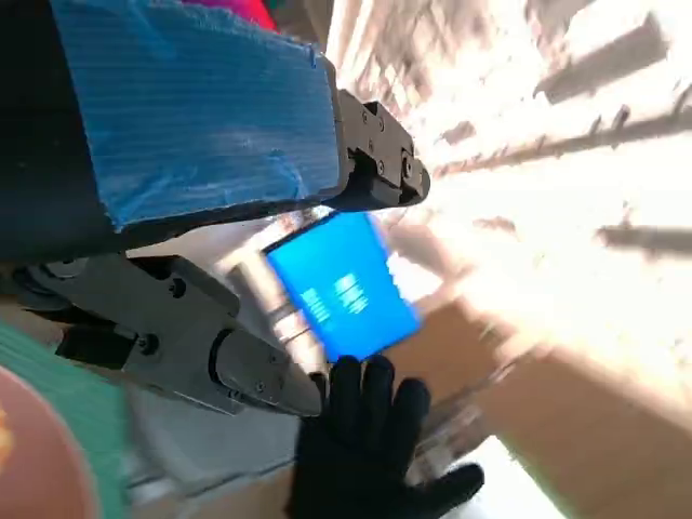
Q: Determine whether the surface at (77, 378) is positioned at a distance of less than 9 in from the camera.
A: no
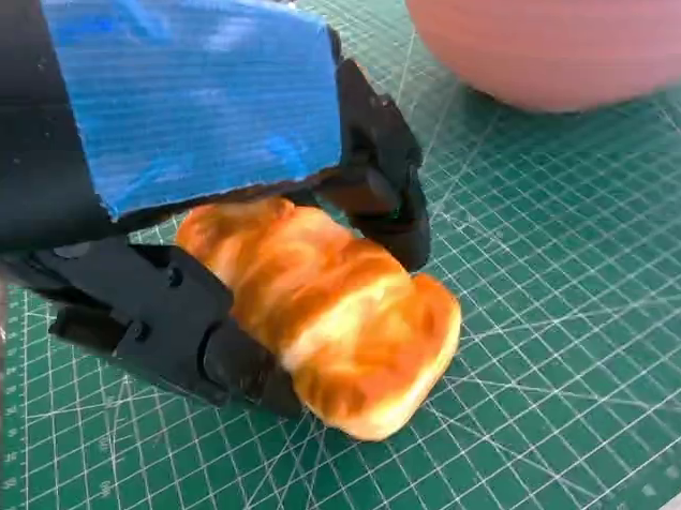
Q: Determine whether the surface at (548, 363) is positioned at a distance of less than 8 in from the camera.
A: yes
